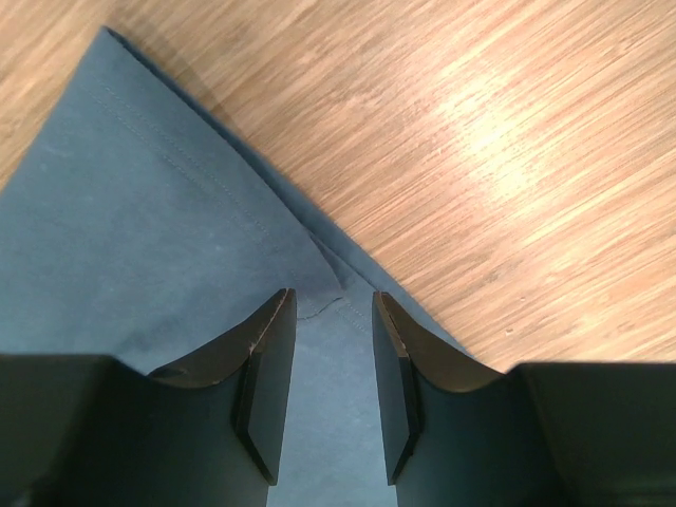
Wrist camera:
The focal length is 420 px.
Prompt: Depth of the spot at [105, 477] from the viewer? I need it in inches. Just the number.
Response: 1.4

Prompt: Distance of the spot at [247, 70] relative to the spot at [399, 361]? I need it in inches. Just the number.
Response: 5.2

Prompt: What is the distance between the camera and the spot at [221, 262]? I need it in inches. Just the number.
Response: 7.8

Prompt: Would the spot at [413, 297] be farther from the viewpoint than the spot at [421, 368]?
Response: Yes

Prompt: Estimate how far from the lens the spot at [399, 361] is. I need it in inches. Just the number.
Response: 3.3

